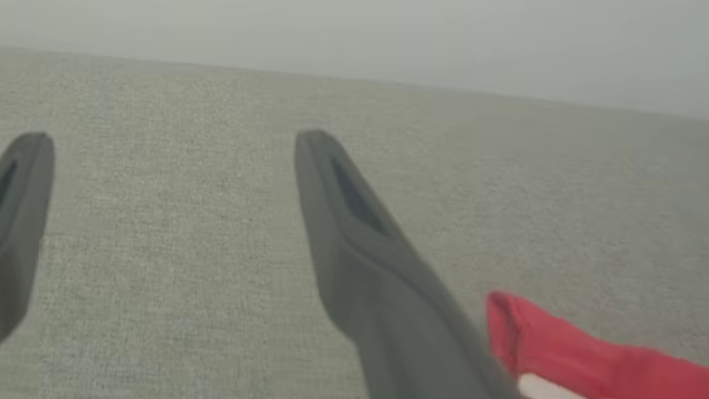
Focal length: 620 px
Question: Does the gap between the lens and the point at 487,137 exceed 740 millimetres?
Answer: nope

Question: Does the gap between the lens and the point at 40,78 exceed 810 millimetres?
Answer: nope

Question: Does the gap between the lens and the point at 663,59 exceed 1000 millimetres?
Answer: nope

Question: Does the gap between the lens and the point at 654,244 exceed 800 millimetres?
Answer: nope

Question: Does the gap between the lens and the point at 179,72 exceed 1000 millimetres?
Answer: nope

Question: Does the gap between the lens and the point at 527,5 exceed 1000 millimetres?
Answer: nope

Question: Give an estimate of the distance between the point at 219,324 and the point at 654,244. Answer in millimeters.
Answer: 250 millimetres

